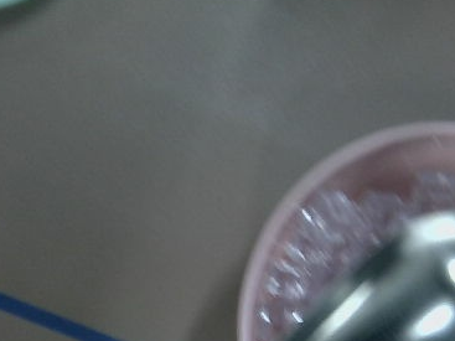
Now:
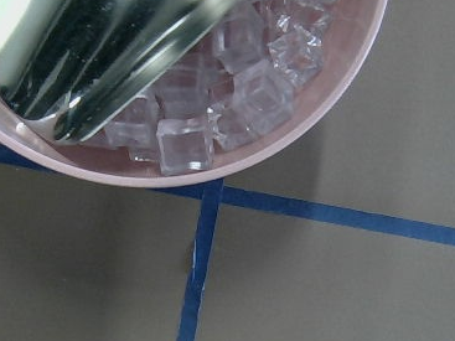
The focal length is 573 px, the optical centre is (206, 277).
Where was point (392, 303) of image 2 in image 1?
out of view
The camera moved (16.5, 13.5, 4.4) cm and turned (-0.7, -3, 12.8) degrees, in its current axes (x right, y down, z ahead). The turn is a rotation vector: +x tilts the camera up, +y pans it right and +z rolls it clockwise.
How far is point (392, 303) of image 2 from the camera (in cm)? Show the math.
Same point in image 1: out of view, so can't triangulate
Depth by eye ≈ 33.0 cm
